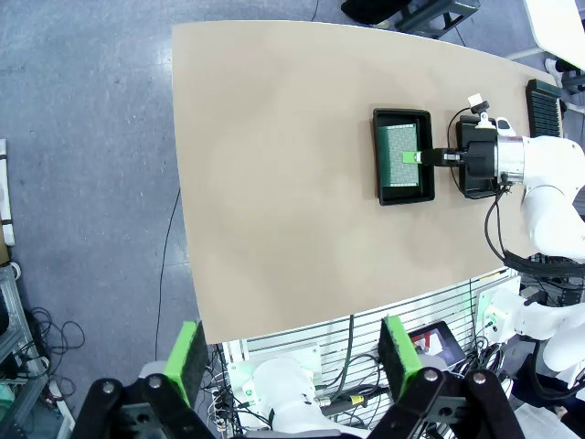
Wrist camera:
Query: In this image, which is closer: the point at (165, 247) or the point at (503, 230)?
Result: The closer one is the point at (503, 230).
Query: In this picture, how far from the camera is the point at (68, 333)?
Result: Roughly 1.29 m from the viewpoint.
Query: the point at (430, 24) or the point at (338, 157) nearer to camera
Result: Closer: the point at (338, 157)
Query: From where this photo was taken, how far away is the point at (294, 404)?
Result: Around 0.61 m.
